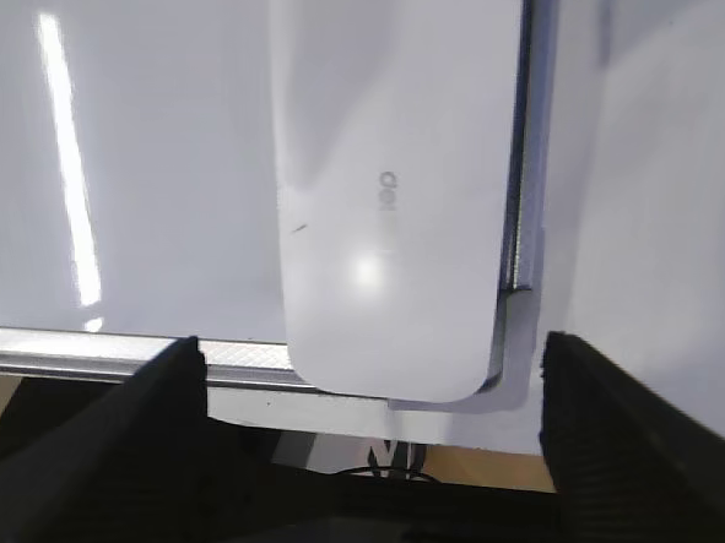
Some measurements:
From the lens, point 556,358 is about 0.110 metres away.
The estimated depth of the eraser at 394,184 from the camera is 0.155 metres.
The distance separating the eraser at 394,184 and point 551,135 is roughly 0.063 metres.
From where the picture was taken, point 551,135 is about 0.186 metres away.
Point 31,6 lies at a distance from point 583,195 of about 0.182 metres.
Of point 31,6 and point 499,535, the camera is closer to point 31,6.
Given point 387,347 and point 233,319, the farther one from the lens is point 233,319.
